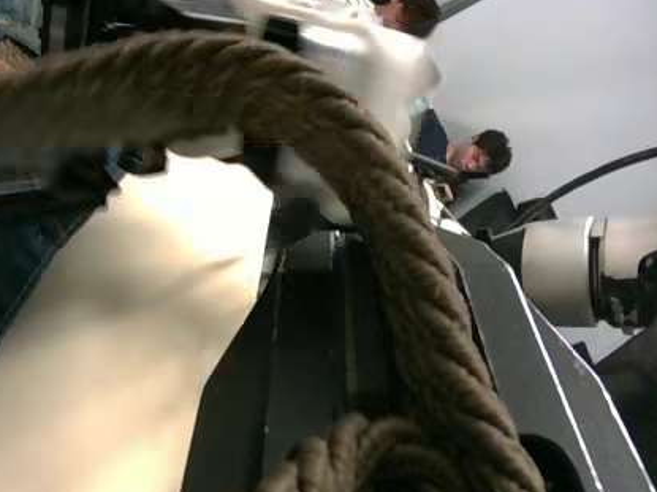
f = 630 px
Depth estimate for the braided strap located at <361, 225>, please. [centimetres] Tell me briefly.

6.8 cm from the camera.

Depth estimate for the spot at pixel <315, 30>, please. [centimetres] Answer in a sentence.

It's roughly 14.9 cm from the lens.

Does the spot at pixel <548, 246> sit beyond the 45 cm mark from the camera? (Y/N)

N.

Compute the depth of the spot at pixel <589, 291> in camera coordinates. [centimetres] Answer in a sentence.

Its depth is about 32.3 cm.

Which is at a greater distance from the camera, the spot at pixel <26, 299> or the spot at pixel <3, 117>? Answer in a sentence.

The more distant is the spot at pixel <26, 299>.

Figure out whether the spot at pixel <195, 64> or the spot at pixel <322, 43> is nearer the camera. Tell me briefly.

The spot at pixel <195, 64>, by the look of it.

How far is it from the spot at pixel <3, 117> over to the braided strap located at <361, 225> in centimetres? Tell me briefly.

approx 5.4 cm

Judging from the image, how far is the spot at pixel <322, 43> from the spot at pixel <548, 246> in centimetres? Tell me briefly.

Estimated: 23.3 cm.

